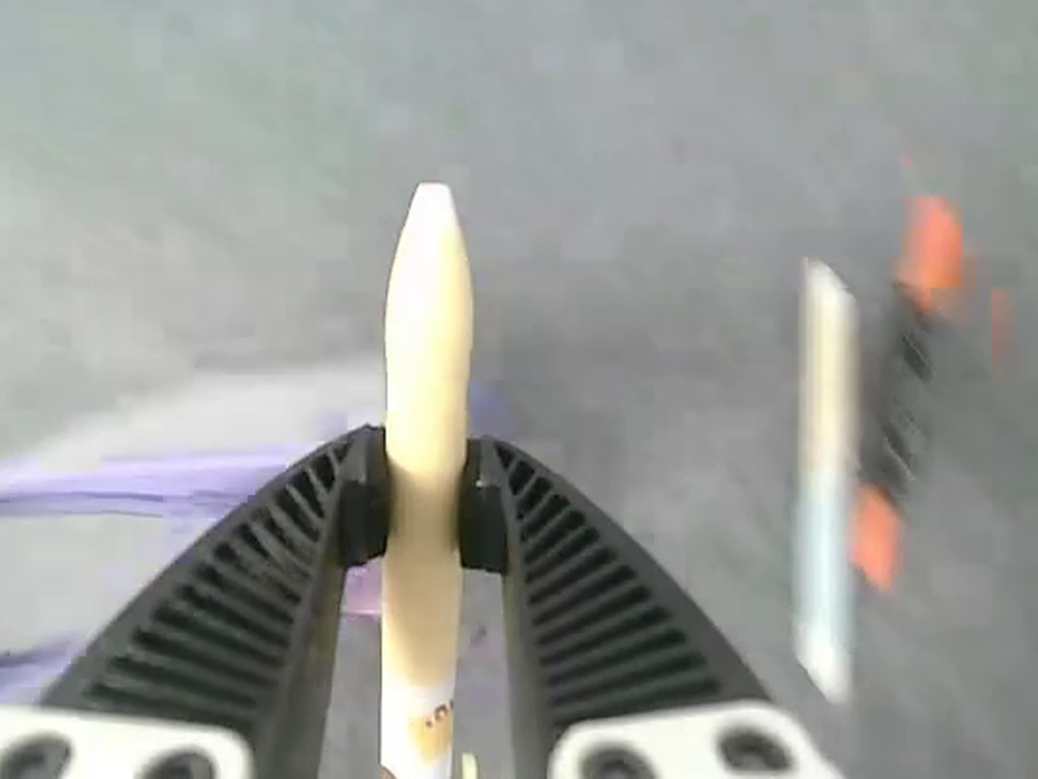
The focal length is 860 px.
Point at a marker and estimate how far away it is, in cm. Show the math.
Location: (829, 317)
Opposite edges: (822, 691), (829, 269)
Apparent span = sqrt((829 - 822)^2 + (691 - 269)^2) = 422 px
True span ≈ 16.2 cm
Depth = focal length * true span / apparent span = 860 * 16.2 / 422 = 33.0 cm
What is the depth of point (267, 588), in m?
0.097
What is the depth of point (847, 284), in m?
0.355
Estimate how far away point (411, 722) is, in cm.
13.9
